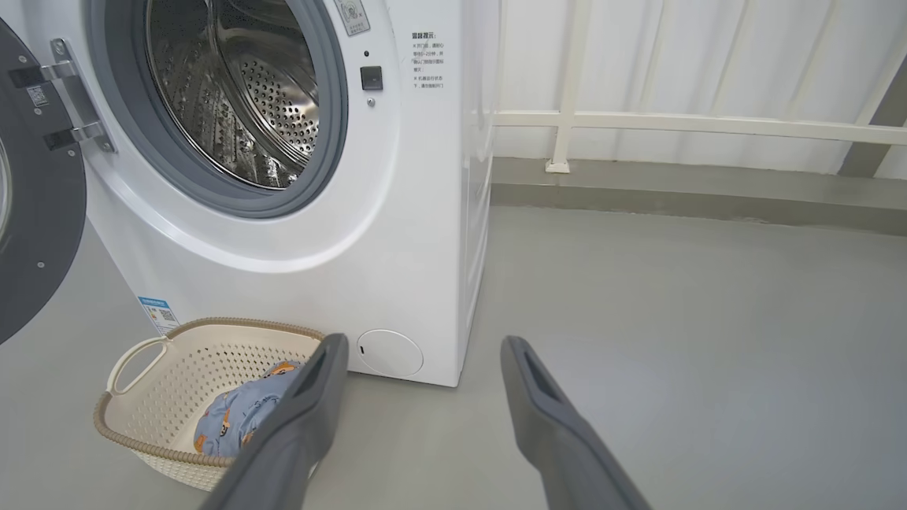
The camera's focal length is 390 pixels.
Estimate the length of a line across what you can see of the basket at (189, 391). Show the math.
Real span ≈ 22.5 cm
Edge pixels: (141, 457), (243, 319)
Span in pixels = √((243 − 141)² + (457 − 319)²) = 172 px
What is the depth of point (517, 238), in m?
1.006
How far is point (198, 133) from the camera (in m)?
0.563
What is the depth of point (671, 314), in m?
0.738
